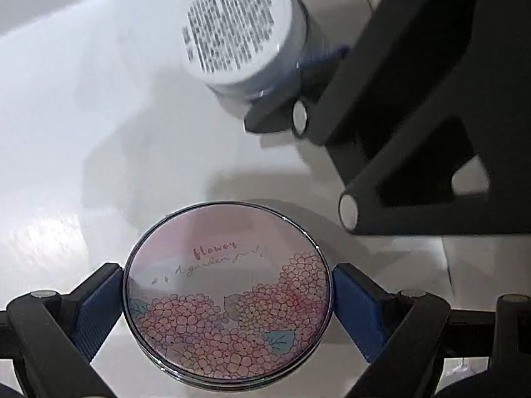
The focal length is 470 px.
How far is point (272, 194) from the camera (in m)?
0.186
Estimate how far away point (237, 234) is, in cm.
15.0
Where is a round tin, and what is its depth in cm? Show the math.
Position in the image: (225, 285)
Edge pixels: (123, 295), (332, 295)
Apparent size = 332 − 123 = 209 px
Real size ≈ 6.4 cm
Distance from the camera = focal length × real size / apparent size = 470 × 6.4 / 209 = 14.4 cm
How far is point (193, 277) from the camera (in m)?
0.141
